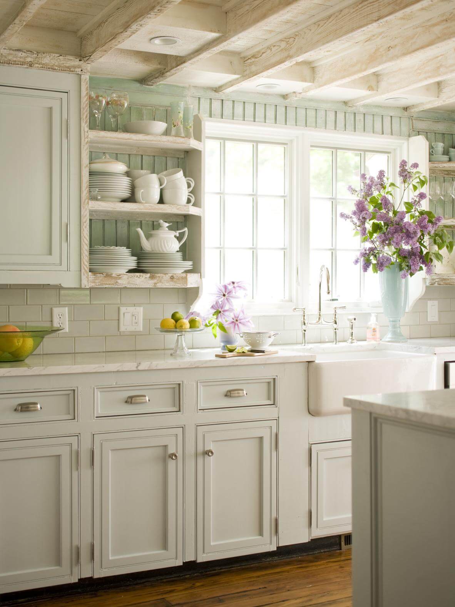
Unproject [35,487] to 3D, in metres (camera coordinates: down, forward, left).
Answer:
(0.73, 2.65, 0.77)

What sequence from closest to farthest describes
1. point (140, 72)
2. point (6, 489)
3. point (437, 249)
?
1. point (6, 489)
2. point (140, 72)
3. point (437, 249)

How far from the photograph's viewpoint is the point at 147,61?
3.14m

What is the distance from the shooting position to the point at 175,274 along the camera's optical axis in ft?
10.4

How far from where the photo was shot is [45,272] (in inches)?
115

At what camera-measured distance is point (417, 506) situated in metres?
1.67

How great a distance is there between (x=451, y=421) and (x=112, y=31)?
202 centimetres

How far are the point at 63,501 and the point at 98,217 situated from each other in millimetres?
1376

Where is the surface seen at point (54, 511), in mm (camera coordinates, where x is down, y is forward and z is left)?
(841, 2684, 697)

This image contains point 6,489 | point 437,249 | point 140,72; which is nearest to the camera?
point 6,489

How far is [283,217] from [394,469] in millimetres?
2301

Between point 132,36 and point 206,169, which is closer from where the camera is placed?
point 132,36

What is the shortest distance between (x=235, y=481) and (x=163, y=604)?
583 mm

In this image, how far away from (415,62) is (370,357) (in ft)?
5.11

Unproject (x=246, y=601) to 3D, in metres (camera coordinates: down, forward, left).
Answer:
(1.22, 2.73, -0.08)

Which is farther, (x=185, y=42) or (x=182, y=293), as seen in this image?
(x=182, y=293)

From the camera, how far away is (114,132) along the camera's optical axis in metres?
3.12

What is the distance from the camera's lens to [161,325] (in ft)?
10.2

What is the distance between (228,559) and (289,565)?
0.28m

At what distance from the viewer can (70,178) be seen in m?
2.95

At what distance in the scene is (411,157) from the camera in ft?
13.4

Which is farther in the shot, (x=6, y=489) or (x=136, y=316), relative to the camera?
(x=136, y=316)

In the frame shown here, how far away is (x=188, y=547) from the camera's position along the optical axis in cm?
288
